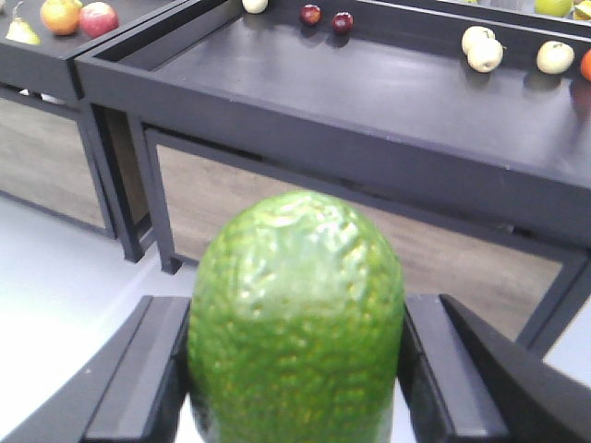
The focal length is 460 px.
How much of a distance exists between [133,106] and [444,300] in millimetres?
982

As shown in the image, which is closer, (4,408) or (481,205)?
(481,205)

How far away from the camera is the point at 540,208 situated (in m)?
0.764

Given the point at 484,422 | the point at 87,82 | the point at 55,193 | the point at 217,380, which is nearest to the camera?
the point at 484,422

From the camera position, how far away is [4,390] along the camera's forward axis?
1.200 m

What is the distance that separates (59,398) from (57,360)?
1.393m

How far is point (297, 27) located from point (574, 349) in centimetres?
126.3

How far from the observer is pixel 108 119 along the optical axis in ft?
3.980

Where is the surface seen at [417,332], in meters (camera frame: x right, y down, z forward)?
(0.028, 0.030, 0.107)

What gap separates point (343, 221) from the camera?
0.112 metres

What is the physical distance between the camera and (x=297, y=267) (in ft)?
0.334

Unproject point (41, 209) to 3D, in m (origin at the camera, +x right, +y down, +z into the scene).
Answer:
(-0.864, 0.014, 1.566)

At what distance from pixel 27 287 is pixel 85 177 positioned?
0.430 m

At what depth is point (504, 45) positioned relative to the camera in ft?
4.234

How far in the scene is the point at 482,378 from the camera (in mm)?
93

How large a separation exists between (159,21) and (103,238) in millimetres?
827

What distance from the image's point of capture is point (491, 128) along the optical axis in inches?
38.34

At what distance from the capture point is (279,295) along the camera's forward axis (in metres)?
0.099

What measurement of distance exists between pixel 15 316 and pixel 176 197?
639 mm

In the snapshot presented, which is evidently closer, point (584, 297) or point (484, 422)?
point (484, 422)

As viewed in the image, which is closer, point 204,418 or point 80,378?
point 80,378

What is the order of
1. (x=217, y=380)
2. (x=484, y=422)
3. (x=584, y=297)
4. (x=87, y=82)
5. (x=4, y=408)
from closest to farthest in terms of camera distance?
(x=484, y=422), (x=217, y=380), (x=584, y=297), (x=87, y=82), (x=4, y=408)

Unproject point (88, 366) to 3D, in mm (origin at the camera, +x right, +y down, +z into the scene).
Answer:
(-45, 35, 101)
